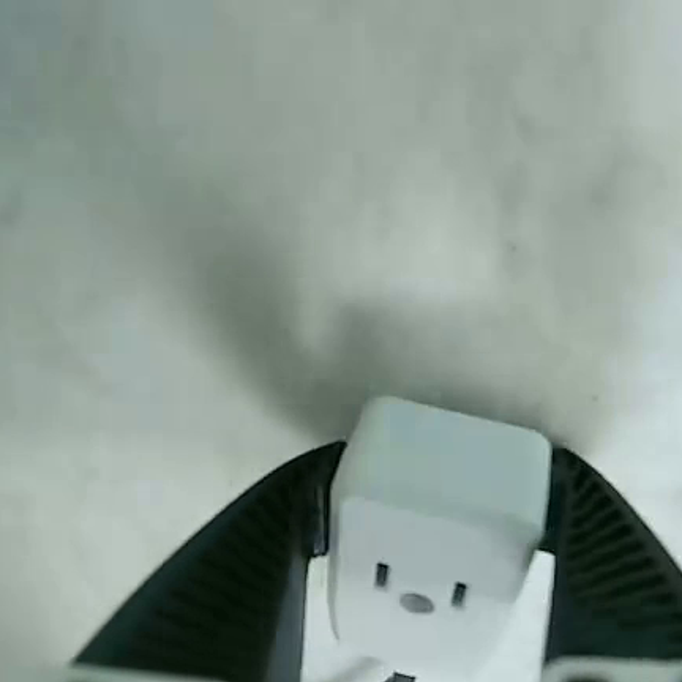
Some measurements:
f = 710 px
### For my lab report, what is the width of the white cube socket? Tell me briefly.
Around 3.2 centimeters across.

